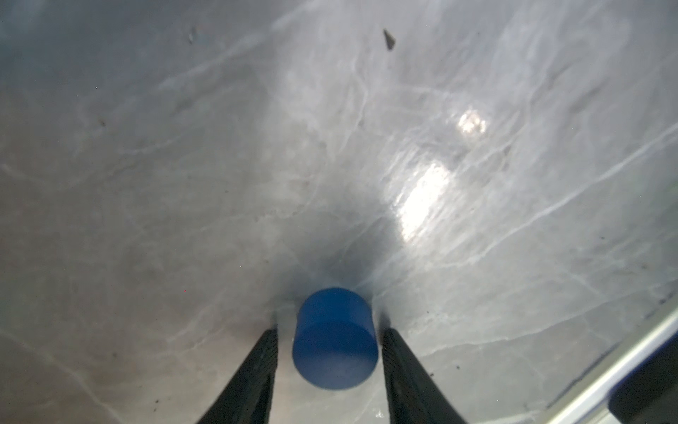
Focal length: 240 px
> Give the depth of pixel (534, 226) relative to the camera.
8.4 cm
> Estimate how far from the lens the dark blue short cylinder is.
7.9 cm
